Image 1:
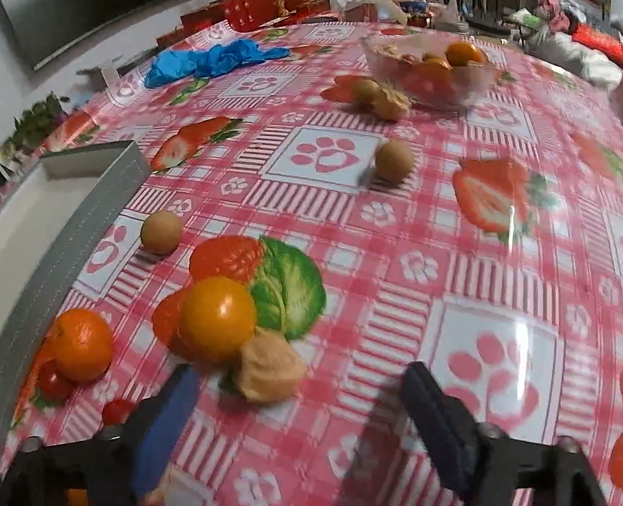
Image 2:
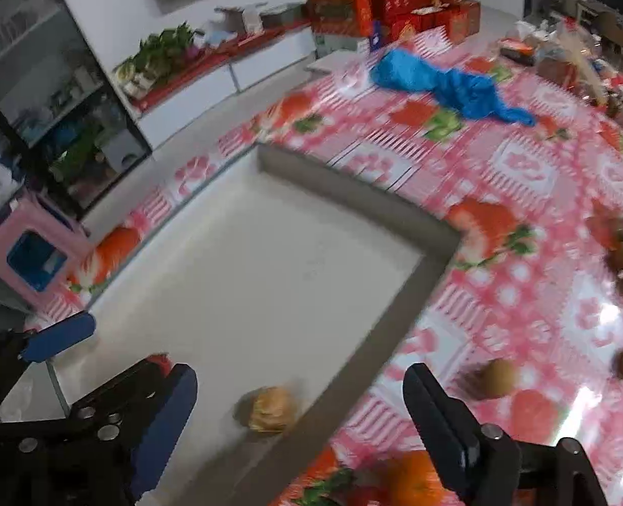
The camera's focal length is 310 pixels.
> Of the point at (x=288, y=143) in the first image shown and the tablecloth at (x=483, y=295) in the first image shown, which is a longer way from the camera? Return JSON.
{"result": "point at (x=288, y=143) in the first image shown"}
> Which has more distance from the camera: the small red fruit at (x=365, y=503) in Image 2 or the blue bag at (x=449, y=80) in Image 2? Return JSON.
{"result": "blue bag"}
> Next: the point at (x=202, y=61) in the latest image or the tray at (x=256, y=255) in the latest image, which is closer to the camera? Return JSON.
{"result": "tray at (x=256, y=255) in the latest image"}
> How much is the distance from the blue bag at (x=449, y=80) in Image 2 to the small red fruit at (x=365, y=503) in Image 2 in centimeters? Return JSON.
{"result_cm": 46.5}
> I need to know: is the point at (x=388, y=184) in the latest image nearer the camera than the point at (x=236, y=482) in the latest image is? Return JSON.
{"result": false}
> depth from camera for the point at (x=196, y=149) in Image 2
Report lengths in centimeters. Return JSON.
{"result_cm": 134.0}
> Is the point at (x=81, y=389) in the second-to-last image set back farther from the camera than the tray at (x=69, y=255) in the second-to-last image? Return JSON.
{"result": false}
